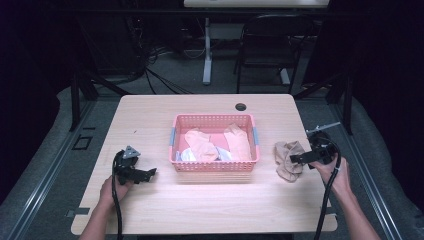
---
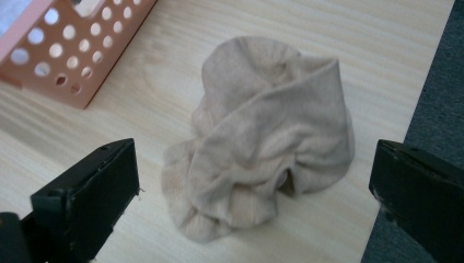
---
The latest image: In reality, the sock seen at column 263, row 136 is 137 mm wide.
